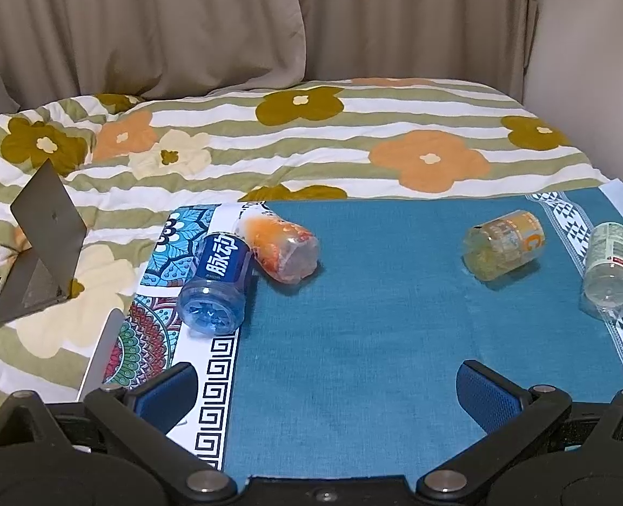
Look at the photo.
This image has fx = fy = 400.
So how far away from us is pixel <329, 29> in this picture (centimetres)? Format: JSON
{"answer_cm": 132.3}
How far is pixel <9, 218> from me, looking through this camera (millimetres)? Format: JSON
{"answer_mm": 812}
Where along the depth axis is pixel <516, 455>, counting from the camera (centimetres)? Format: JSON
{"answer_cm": 6.2}
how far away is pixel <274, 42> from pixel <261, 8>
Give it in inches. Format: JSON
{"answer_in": 5.4}
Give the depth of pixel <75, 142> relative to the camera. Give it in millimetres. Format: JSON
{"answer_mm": 1140}
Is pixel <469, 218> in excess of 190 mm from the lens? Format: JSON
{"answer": true}
